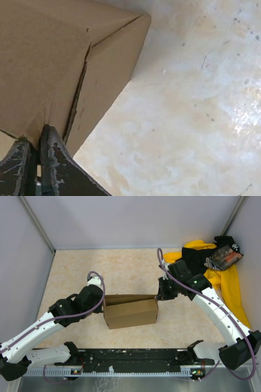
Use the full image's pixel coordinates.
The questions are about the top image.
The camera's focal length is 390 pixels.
The camera is separated from the point at x=218, y=85 by 34.0 cm.
From the look of it, the point at x=68, y=163 is 10.5 cm from the camera.
Measured from the camera, the farther of the point at x=41, y=26 and the point at x=123, y=106 is the point at x=123, y=106.
The point at x=177, y=194 has a depth from the camera of 38.0 cm.
The point at x=258, y=144 appears at a camera distance of 35.0 cm.
